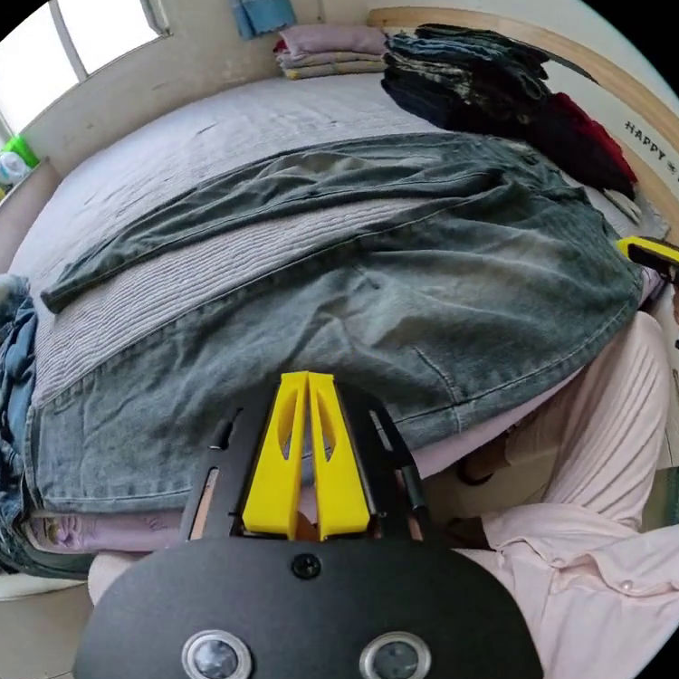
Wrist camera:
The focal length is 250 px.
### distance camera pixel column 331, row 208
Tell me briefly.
344 millimetres, roughly.

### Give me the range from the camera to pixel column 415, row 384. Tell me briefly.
Estimated at 223 millimetres.

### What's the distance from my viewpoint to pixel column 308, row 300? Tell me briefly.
Somewhere near 266 millimetres.

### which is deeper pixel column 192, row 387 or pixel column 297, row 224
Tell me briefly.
That's pixel column 297, row 224.

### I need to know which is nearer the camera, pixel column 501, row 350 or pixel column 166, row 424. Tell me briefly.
Pixel column 166, row 424 is closer.

